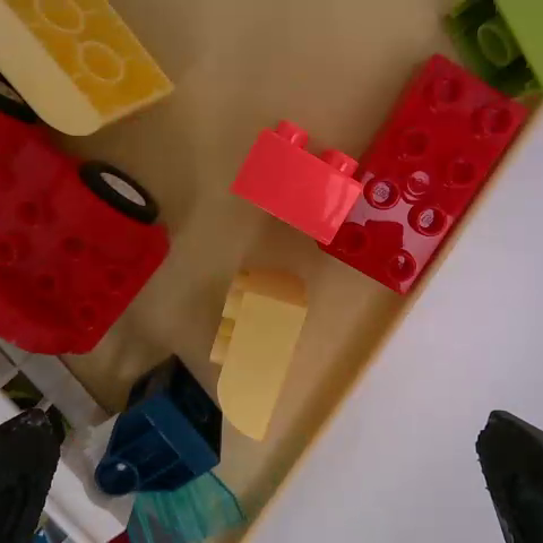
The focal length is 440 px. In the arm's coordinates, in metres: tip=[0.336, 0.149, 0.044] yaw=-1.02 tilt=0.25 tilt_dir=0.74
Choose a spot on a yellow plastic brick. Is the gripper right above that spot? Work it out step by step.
Yellow plastic brick: pixel (265, 311)
Where the gripper would land: (271, 359)
Offset right in the picture ≈ -0.001 m
Offset up in the picture ≈ 0.015 m
Picture right, in the arm's axes = (cos(yaw), sin(yaw)) = (cos(-1.02), sin(-1.02)) = (0.523, -0.852)
Picture up, in the arm's axes = (-sin(yaw), cos(yaw)) = (0.852, 0.523)
Move = offset right * picture right + offset up * picture up = -0.001 * (0.523, -0.852) + 0.015 * (0.852, 0.523) = (0.012, 0.009) m
Target = tip + move = (0.336, 0.149) + (0.012, 0.009) = (0.348, 0.158) m
Length of the move = sqrt(0.012^2 + 0.009^2) = 0.015 m
Lined up (within 0.02 m)? 0.015 < 0.02, so yes
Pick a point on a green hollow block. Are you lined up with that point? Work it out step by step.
Green hollow block: pixel (520, 44)
Where the gripper would land: (271, 359)
Offset right in the picture ≈ 0.068 m
Offset up in the picture ≈ 0.090 m
Picture right, in the arm's axes = (cos(yaw), sin(yaw)) = (cos(-1.02), sin(-1.02)) = (0.523, -0.852)
Picture up, in the arm's axes = (-sin(yaw), cos(yaw)) = (0.852, 0.523)
Move = offset right * picture right + offset up * picture up = 0.068 * (0.523, -0.852) + 0.090 * (0.852, 0.523) = (0.112, -0.011) m
Target = tip + move = (0.336, 0.149) + (0.112, -0.011) = (0.448, 0.138) m
Length of the move = sqrt(0.112^2 + (-0.011)^2) = 0.113 m
Lined up (within 0.02 m)? 0.113 >= 0.02, so no
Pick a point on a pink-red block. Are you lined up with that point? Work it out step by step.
Pink-red block: pixel (428, 163)
Where the gripper would land: (271, 359)
Offset right in the picture ≈ 0.045 m
Offset up in the picture ≈ 0.058 m
Picture right, in the arm's axes = (cos(yaw), sin(yaw)) = (cos(-1.02), sin(-1.02)) = (0.523, -0.852)
Picture up, in the arm's axes = (-sin(yaw), cos(yaw)) = (0.852, 0.523)
Move = offset right * picture right + offset up * picture up = 0.045 * (0.523, -0.852) + 0.058 * (0.852, 0.523) = (0.073, -0.008) m
Target = tip + move = (0.336, 0.149) + (0.073, -0.008) = (0.409, 0.141) m
Length of the move = sqrt(0.073^2 + (-0.008)^2) = 0.073 m
Lined up (within 0.02 m)? 0.073 >= 0.02, so no
